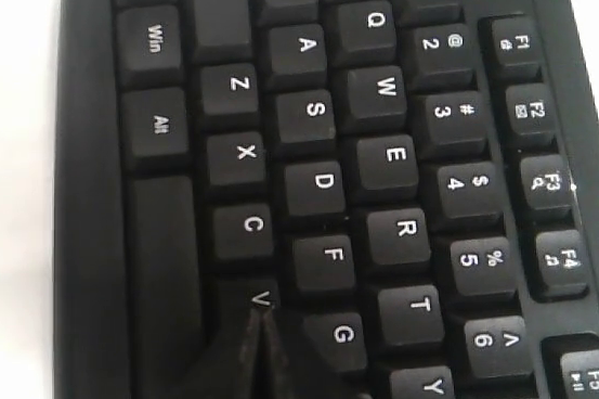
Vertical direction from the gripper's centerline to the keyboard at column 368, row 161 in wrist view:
Up.
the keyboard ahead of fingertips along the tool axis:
31 millimetres.
